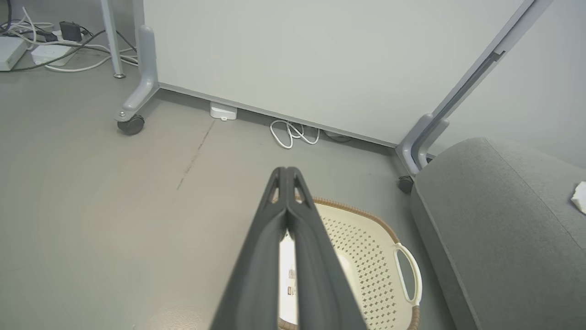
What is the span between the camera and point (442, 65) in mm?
686

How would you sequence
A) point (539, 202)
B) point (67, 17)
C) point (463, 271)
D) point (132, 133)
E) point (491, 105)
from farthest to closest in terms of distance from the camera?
1. point (67, 17)
2. point (491, 105)
3. point (132, 133)
4. point (463, 271)
5. point (539, 202)

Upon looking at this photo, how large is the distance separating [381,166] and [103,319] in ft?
2.974

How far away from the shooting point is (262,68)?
0.691 meters

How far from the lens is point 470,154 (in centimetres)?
55.0

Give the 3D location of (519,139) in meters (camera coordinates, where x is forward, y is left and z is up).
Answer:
(0.869, -0.912, 0.078)

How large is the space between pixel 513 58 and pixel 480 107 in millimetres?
181

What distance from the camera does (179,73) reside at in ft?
2.301

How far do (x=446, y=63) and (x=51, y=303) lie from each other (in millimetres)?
1088

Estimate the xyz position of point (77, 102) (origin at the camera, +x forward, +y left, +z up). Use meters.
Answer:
(0.654, 0.663, 0.172)

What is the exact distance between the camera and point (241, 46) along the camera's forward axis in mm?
647

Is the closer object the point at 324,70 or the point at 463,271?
the point at 463,271

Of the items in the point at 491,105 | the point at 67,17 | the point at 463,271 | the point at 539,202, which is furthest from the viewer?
the point at 67,17

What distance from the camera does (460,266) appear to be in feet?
1.574

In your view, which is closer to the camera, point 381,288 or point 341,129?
point 381,288

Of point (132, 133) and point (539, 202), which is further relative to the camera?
point (132, 133)

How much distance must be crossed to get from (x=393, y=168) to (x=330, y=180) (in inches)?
13.22

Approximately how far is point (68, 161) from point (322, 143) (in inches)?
30.24

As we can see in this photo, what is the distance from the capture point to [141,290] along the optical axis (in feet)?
1.307

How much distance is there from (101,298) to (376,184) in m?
0.795

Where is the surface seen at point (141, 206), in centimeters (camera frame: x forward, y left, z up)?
(50.5, 35.0, -10.9)

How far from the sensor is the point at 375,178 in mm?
843

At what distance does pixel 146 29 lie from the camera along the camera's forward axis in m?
0.605
